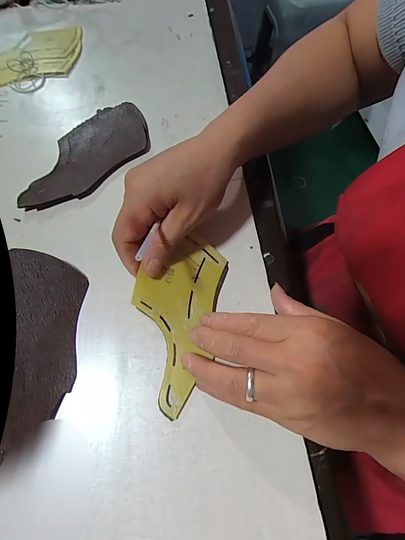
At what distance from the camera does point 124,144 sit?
323mm

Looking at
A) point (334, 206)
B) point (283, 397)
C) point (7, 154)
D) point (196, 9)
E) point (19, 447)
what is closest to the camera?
point (283, 397)

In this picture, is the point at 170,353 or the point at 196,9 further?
the point at 196,9

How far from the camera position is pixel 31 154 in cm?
33.5

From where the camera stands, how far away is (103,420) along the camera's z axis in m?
0.222

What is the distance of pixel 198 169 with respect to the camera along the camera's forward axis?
0.217 m

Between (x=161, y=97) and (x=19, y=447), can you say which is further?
(x=161, y=97)

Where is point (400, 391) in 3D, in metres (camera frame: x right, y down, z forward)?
(0.117, 0.072, 0.177)

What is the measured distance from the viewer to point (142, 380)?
0.766 ft

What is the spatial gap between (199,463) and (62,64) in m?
0.476

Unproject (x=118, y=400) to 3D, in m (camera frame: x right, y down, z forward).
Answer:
(-0.064, 0.100, 0.228)

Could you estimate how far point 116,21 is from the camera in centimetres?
42.1

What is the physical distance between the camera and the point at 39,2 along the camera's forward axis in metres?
0.446

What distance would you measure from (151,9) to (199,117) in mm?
241

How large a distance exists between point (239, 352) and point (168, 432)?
0.085 metres

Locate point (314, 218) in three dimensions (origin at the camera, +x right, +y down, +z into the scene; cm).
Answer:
(49.4, -22.9, 131.4)

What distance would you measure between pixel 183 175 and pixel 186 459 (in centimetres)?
20.2

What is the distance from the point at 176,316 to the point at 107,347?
0.062m

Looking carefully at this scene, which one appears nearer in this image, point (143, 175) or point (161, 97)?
point (143, 175)

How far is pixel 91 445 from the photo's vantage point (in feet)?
0.710

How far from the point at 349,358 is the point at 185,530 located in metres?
0.154

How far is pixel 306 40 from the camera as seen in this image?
291 millimetres

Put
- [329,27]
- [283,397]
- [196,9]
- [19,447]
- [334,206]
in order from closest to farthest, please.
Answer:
[283,397]
[19,447]
[329,27]
[196,9]
[334,206]
